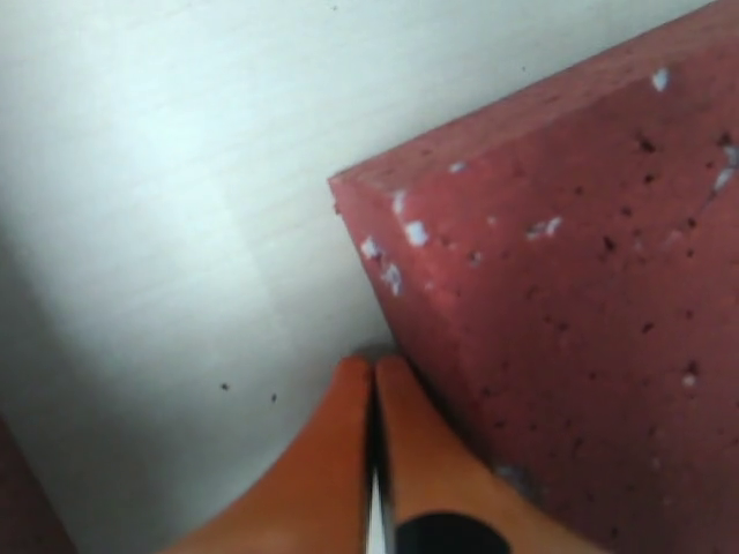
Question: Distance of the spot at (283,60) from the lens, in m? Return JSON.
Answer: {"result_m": 0.112}

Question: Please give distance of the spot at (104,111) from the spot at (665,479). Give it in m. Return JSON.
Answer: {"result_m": 0.114}

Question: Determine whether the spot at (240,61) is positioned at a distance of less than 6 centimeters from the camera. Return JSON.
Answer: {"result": false}

